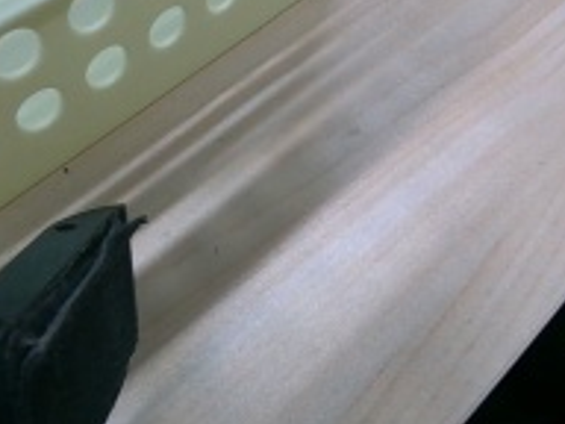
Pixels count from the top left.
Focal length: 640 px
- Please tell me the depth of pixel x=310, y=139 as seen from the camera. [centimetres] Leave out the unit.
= 14.6
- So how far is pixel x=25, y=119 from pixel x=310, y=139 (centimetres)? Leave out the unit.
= 6.0
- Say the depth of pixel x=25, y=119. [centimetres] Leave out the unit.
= 11.8
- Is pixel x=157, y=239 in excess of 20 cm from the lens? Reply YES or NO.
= NO
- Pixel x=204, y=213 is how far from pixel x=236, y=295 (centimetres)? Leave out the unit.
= 2.0
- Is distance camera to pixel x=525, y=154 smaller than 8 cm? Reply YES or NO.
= NO
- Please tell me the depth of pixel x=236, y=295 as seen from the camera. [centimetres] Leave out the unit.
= 12.8
